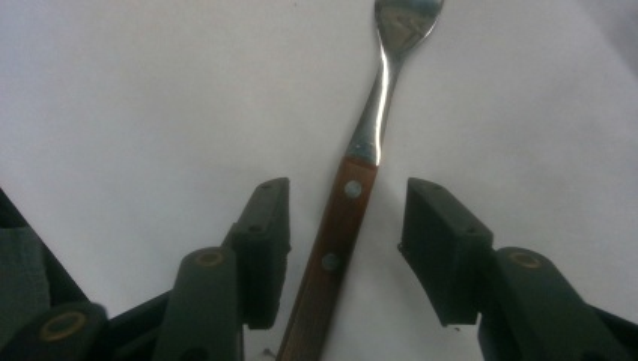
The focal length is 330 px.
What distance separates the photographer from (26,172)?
130mm

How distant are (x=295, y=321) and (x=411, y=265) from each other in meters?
0.05

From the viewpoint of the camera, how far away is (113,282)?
5.14 inches

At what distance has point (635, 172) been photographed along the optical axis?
120 millimetres

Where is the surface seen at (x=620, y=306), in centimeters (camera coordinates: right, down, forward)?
(11.4, 4.7, 12.3)

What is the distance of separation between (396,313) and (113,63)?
0.15 metres

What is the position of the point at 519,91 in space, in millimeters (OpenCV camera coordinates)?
(75, -33, 121)

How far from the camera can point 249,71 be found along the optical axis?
0.407 feet

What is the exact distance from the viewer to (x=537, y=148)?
0.12 metres

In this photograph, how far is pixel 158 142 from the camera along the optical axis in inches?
4.99

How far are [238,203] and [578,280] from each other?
0.13 metres

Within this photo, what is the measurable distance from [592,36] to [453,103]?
0.06 m

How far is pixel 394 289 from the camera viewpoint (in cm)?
12.6

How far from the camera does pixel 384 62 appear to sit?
12.2 cm

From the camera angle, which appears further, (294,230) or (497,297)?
(294,230)

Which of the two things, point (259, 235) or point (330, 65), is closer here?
point (259, 235)

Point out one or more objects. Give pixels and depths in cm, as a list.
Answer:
- fork [354, 187]: 11.6 cm
